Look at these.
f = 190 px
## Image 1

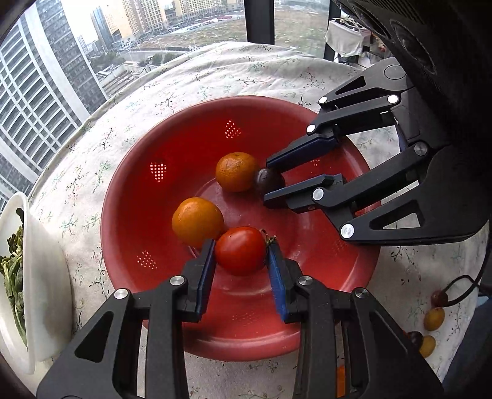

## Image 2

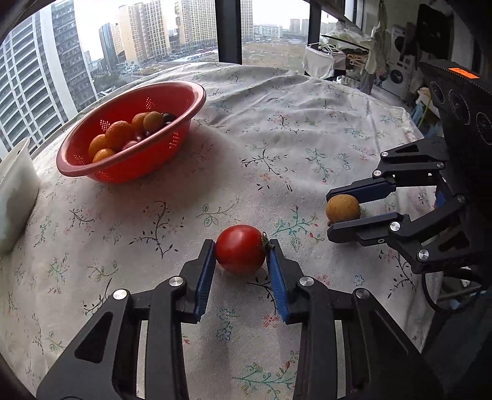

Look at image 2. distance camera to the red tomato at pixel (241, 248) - 11.5 cm
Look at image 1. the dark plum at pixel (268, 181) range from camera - 15.8 cm
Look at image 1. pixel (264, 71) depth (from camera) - 31.5 cm
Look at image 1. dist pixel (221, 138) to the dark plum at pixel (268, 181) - 7.5 cm
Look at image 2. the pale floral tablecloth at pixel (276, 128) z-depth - 25.9 cm
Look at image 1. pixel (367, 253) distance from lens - 10.0 cm
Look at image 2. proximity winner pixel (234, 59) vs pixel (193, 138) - pixel (193, 138)
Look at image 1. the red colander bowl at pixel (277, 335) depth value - 8.5 cm
